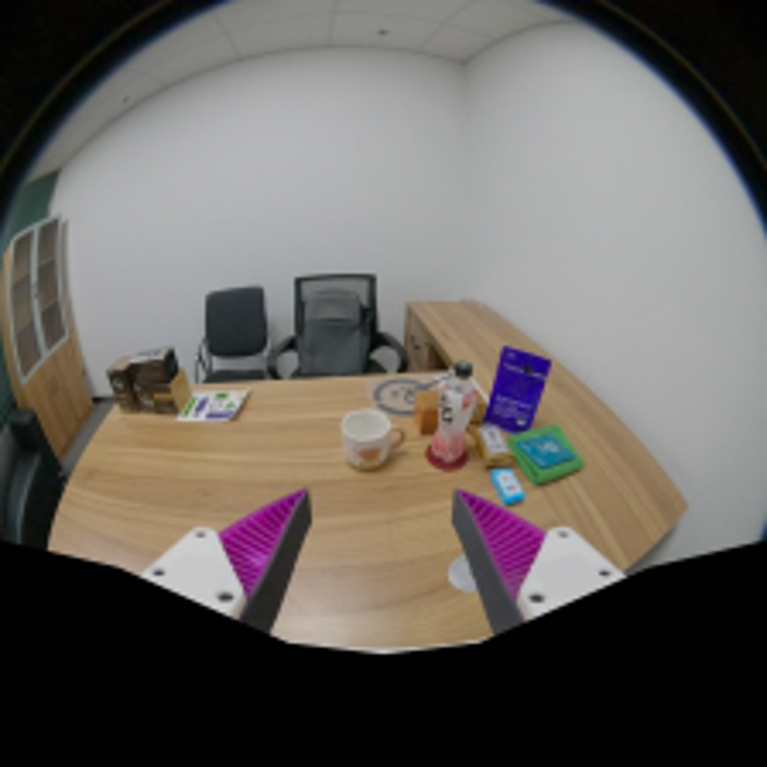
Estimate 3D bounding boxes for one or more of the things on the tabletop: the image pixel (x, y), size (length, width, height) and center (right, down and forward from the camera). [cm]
1. blue small packet: [505, 481]; [7.7, 4.6, 2.4]; [23.4, 19.8, 51.1] cm
2. white mug: [368, 436]; [14.9, 10.3, 8.6]; [-0.8, 11.0, 58.1] cm

